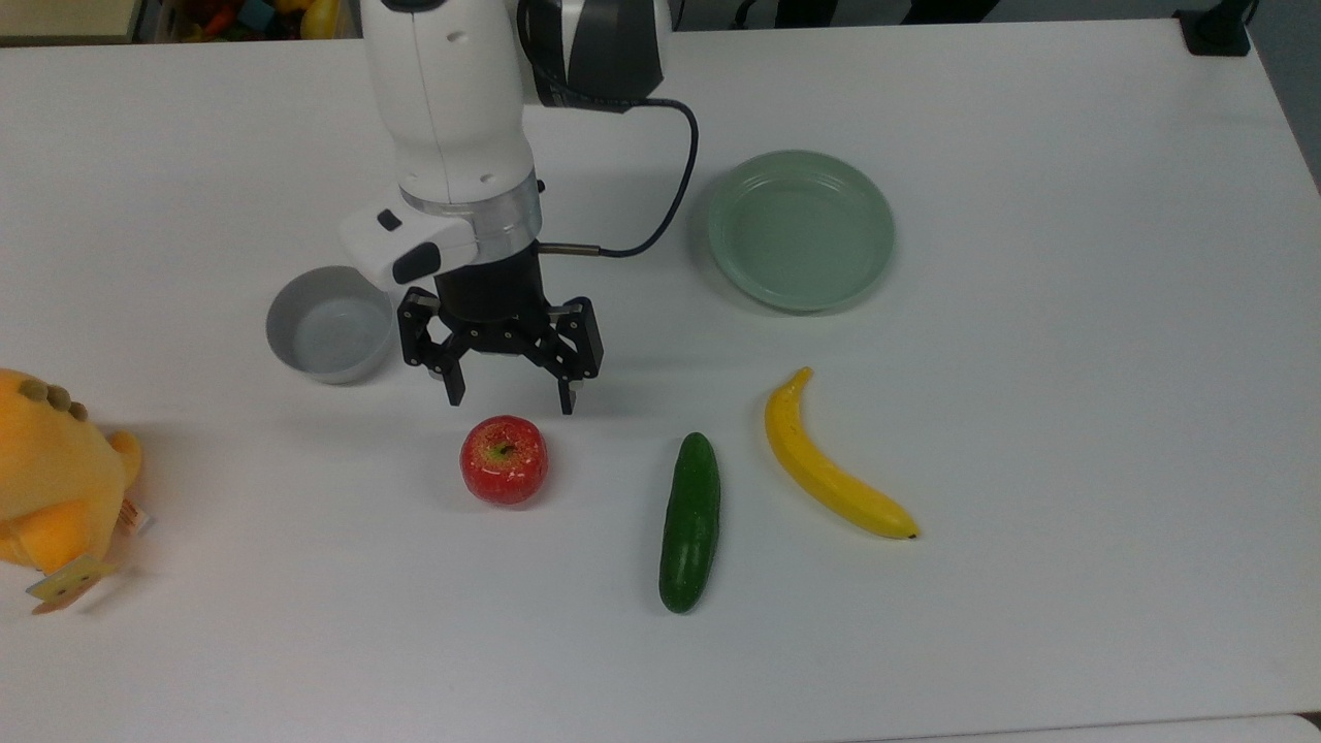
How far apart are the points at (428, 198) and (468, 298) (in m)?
0.082
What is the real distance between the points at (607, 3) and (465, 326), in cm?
24.7
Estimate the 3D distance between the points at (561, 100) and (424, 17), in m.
0.146
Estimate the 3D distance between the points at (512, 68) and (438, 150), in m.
0.064
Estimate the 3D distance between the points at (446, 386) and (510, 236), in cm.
18.2
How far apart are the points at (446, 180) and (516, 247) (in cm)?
6.7
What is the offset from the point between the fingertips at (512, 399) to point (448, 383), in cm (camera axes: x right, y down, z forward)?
-4.7, -1.4, -2.0
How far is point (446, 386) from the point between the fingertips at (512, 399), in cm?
5.3
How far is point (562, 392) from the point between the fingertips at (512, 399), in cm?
5.4
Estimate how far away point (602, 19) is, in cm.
56.4
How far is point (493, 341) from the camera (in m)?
0.683
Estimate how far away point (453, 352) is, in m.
0.688
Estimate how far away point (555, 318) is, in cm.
66.7
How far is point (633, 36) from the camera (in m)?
0.569
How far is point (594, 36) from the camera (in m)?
0.568
